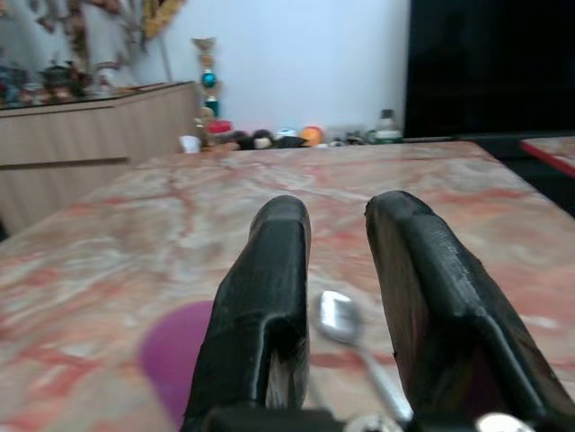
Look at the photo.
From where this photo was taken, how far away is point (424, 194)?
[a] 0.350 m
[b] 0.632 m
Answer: b
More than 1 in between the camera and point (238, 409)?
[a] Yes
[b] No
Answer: a
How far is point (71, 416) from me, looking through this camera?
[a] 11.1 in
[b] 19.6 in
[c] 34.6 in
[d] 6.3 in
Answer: a
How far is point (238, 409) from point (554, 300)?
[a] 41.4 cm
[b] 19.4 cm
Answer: a
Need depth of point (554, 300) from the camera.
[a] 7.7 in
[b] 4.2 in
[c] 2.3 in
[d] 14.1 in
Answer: d
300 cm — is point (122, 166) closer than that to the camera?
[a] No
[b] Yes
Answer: b
